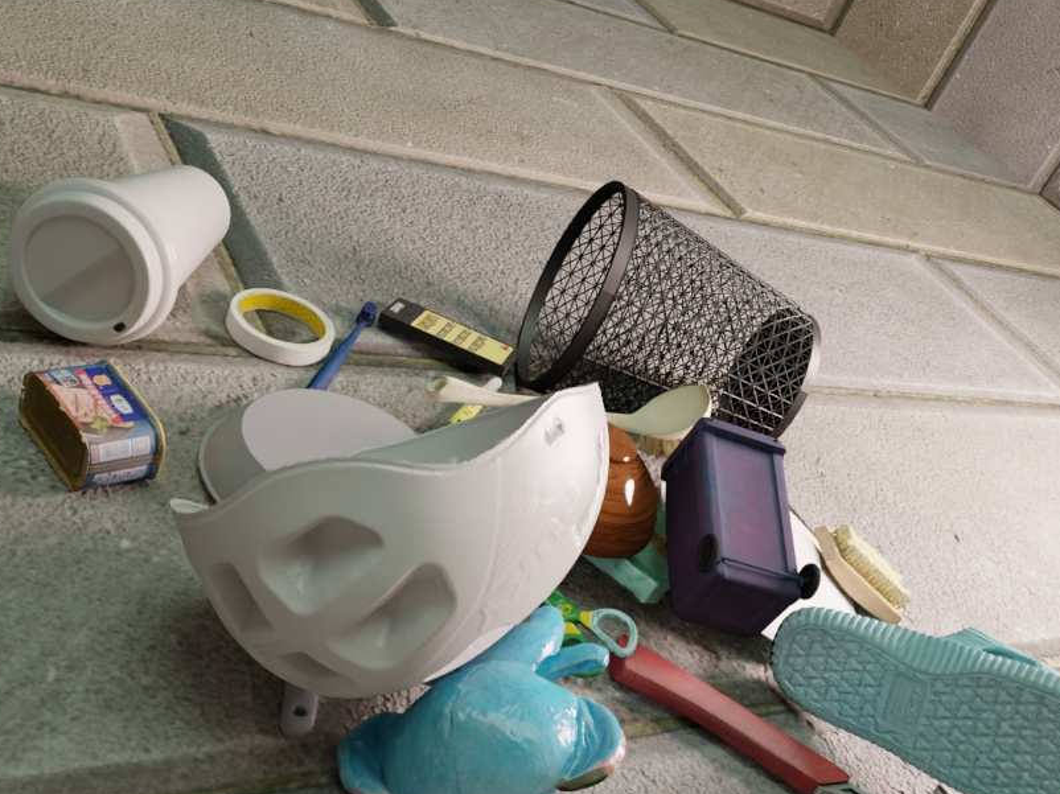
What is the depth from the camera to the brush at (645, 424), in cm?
108.6
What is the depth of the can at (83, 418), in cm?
85.7
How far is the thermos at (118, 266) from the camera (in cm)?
101.8
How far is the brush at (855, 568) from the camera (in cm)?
112.4
